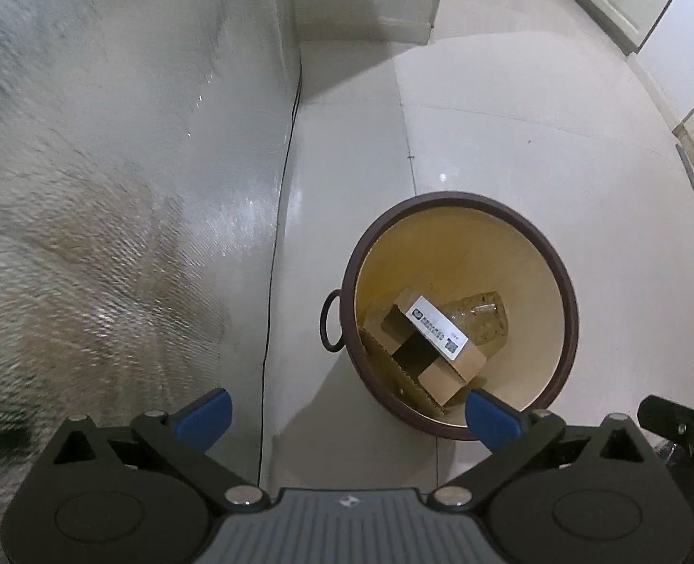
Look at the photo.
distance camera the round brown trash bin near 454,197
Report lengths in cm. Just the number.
35.1

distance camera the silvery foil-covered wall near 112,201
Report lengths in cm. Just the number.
14.3

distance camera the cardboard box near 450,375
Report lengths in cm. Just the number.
37.3

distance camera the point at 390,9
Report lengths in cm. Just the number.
75.1

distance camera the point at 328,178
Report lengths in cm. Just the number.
66.3

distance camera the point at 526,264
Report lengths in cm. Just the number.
37.4

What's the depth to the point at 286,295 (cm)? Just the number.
58.1

